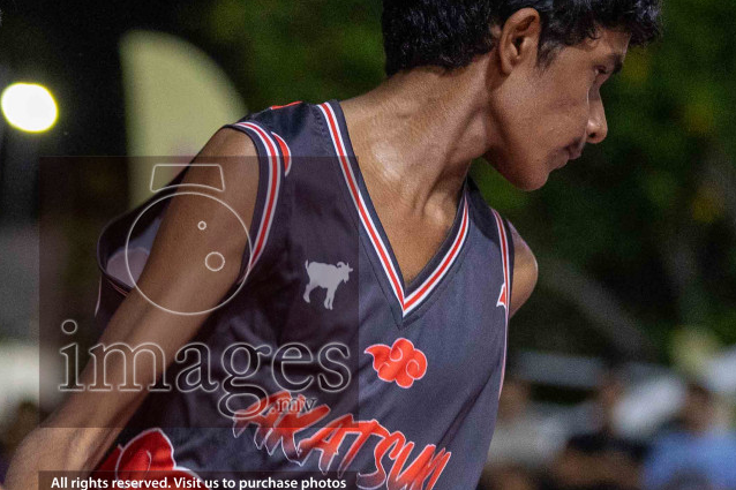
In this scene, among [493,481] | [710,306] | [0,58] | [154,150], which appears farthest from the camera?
[710,306]

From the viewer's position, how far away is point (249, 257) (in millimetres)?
4249

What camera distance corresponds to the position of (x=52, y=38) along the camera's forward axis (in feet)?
23.3

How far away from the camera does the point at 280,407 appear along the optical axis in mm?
4370

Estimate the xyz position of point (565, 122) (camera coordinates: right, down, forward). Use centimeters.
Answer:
(27, -17, 453)

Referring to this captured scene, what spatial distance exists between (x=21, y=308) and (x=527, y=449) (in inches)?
215

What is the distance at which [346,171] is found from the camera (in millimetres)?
4447

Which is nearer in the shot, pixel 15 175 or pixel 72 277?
pixel 72 277

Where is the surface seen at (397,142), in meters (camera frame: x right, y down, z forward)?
(0.04, -0.14, 4.56)

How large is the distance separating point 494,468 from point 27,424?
8.88 m

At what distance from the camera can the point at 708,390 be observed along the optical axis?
55.6ft

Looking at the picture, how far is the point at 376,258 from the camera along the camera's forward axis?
4.41 m

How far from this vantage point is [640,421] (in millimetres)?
20637

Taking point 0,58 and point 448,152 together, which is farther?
point 0,58

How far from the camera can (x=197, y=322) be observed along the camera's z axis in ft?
13.9

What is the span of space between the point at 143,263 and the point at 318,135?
29 centimetres

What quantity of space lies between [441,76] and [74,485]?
0.79 metres

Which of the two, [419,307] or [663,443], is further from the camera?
[663,443]

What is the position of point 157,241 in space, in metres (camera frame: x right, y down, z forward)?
(-0.27, 0.00, 4.28)

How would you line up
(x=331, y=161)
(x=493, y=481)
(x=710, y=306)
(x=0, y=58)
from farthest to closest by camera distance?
(x=710, y=306), (x=493, y=481), (x=0, y=58), (x=331, y=161)

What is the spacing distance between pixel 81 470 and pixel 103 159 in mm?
1413

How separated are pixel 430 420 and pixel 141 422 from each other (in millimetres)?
397

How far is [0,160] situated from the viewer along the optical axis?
13831 mm
